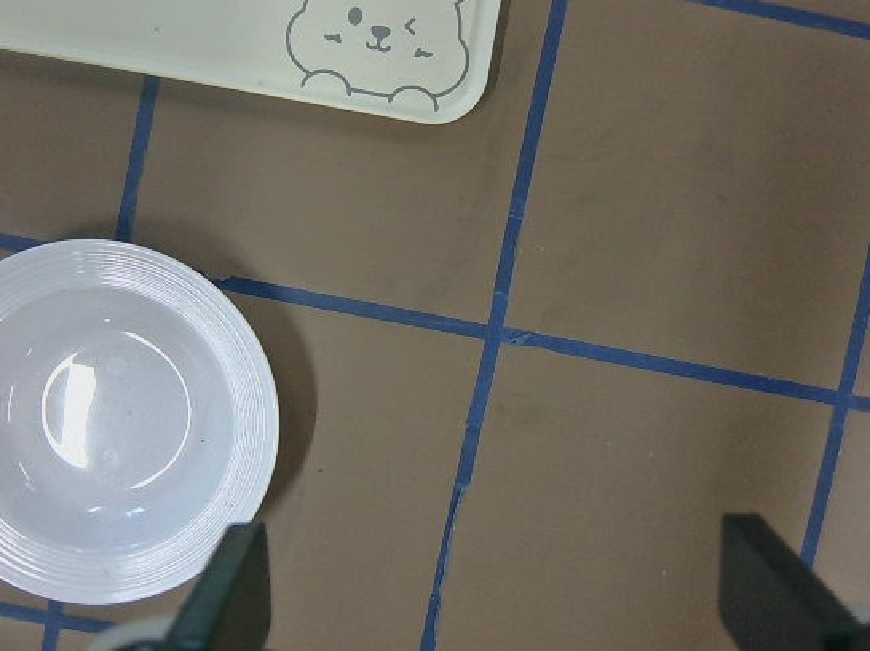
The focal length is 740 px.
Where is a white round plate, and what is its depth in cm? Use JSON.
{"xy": [99, 407], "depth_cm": 47.3}
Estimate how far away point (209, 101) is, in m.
0.47
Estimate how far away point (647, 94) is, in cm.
47.9
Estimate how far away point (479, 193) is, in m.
0.48
